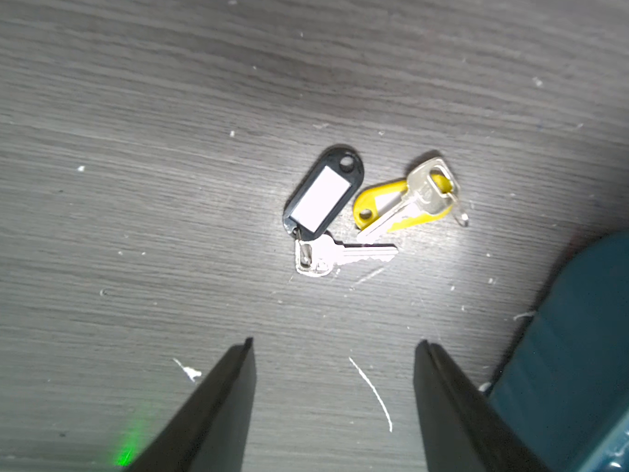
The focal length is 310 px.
Query: The yellow-tagged key at <401, 205> — depth?
Result: 15 cm.
Query: Lateral offset direction of the yellow-tagged key at <401, 205> relative to the TCP: left or right?
Result: Right.
Query: What would it take, sideways and vertically, for the arm to point at the black-tagged key at <324, 199>?
Result: 0 cm left; 2 cm up.
Query: Which way, up or down in the wrist camera picture, should the jaws move so they point straight at the yellow-tagged key at <401, 205>?
Result: Up.
Query: how far is the black-tagged key at <324, 199> in front of gripper along the direction its pointing
Result: 6 cm.
